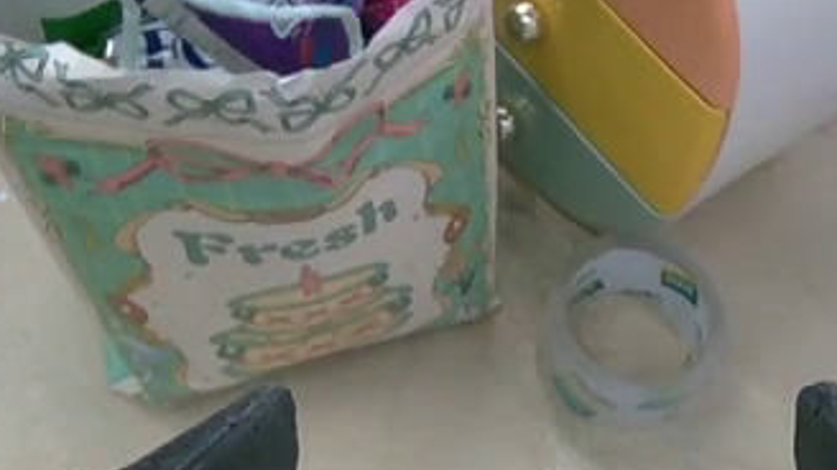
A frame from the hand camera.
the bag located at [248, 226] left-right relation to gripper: left
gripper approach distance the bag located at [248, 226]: 16.7 centimeters
